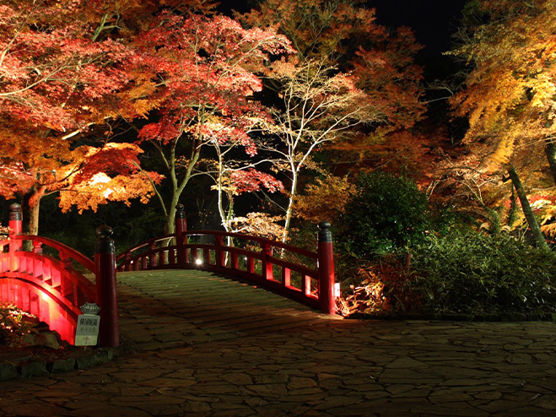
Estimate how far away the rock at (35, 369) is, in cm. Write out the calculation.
Edges: (18, 370), (46, 367)
Physical size ≈ 33.3 cm
Size in pixels = √((46 - 18)² + (370 - 367)²) = 28 px
Focal length ≈ 500 px
Distance from the camera = focal length × physical size / size in pixels = 500 × 33.3 / 28 = 594.6 cm
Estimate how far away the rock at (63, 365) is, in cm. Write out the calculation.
Edges: (49, 367), (75, 363)
Physical size ≈ 32.0 cm
Size in pixels = √((75 - 49)² + (367 - 363)²) = 26 px
Distance from the camera = focal length × physical size / size in pixels = 500 × 32.0 / 26 = 615.4 cm
